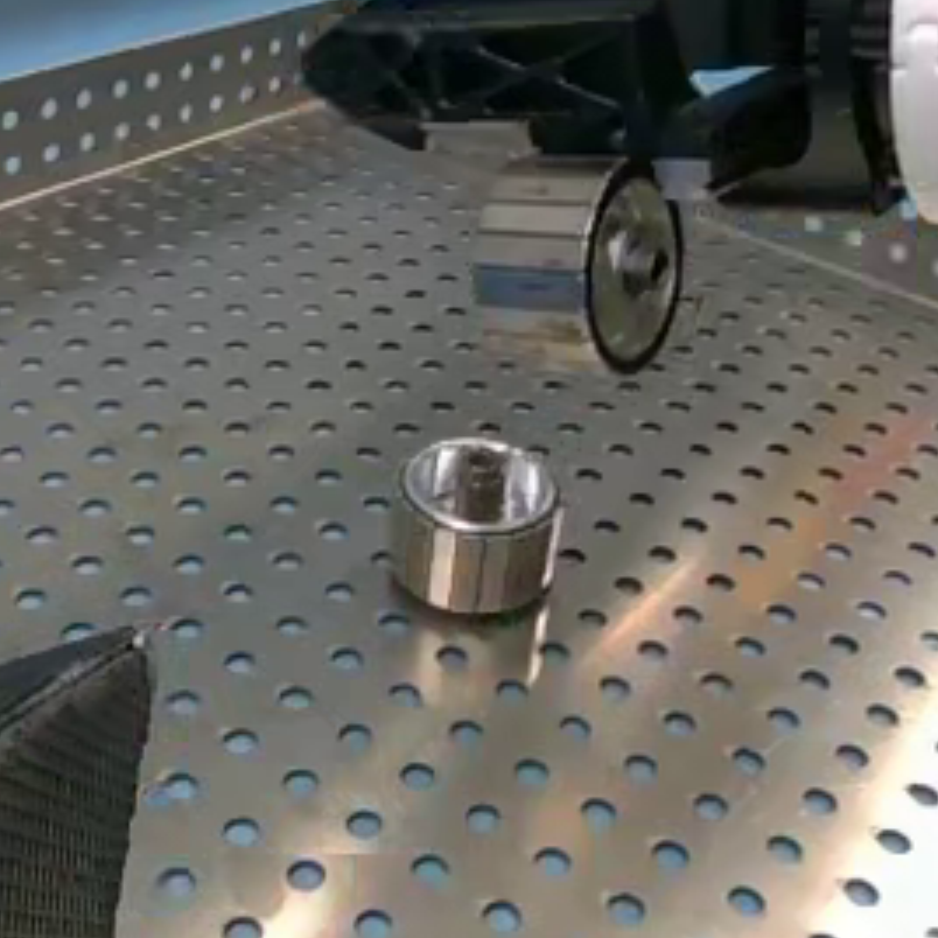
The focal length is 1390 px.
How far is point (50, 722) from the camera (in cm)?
8.6
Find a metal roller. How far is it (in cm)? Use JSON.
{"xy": [582, 250], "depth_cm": 22.6}
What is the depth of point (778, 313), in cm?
43.9
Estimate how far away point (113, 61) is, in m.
0.47
